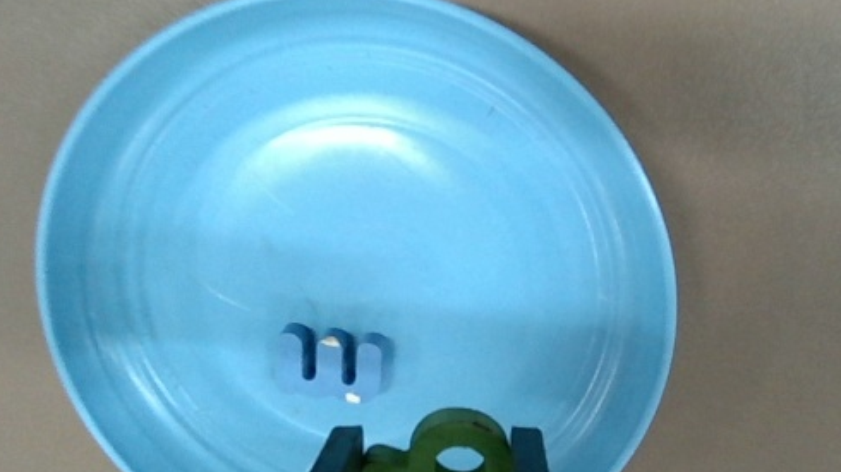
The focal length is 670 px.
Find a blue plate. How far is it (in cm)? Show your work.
Location: (361, 160)
Opposite edges: (39, 281), (660, 217)
Span in the image = √((660 - 39)² + (281 - 217)²) = 624 px
Actual span ≈ 19.0 cm
Depth = focal length · actual span / span in the image = 670 · 19.0 / 624 = 20.4 cm
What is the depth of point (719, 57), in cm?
20.3
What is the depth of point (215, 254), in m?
0.224
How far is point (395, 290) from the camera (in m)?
0.225
